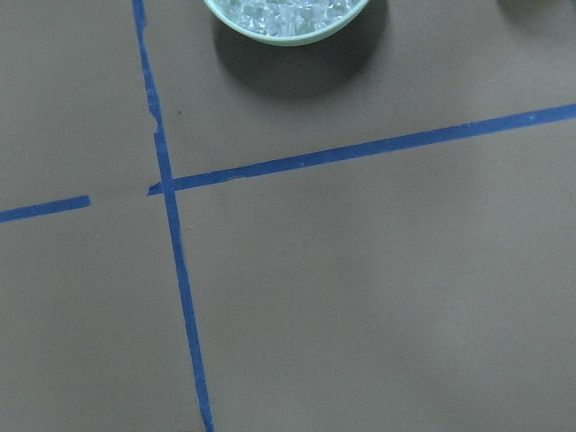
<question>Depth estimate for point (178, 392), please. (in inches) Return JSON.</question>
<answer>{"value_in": 13.9}</answer>
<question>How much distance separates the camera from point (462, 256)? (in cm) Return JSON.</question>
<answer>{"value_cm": 31.2}</answer>
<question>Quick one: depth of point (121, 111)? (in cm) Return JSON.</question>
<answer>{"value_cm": 34.6}</answer>
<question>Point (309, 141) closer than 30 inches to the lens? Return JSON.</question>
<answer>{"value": true}</answer>
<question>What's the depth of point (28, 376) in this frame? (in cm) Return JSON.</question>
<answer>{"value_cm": 37.3}</answer>
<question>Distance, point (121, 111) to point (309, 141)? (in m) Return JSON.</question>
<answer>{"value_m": 0.159}</answer>
